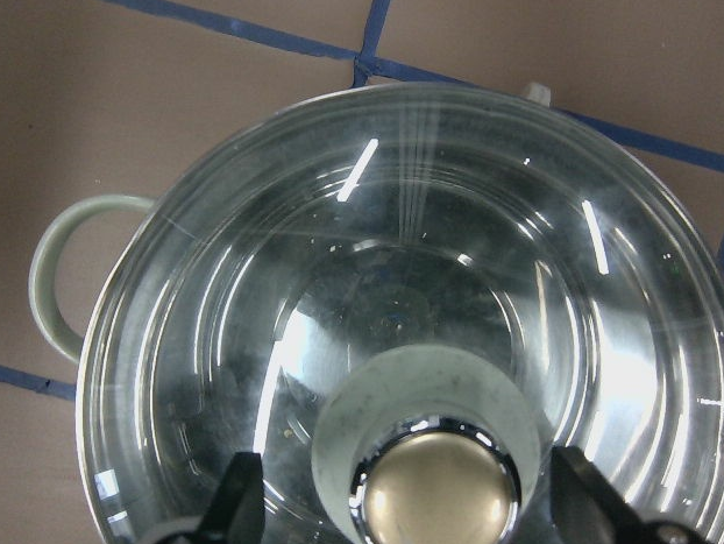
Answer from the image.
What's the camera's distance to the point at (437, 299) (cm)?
26.0cm.
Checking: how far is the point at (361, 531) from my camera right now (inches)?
Depth: 5.5in.
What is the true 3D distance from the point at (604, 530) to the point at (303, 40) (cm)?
That's roughly 29.0cm.
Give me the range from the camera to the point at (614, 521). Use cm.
It's 11.2cm away.
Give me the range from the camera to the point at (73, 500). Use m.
The point at (73, 500) sits about 0.343m away.
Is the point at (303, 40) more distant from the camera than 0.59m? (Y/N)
N
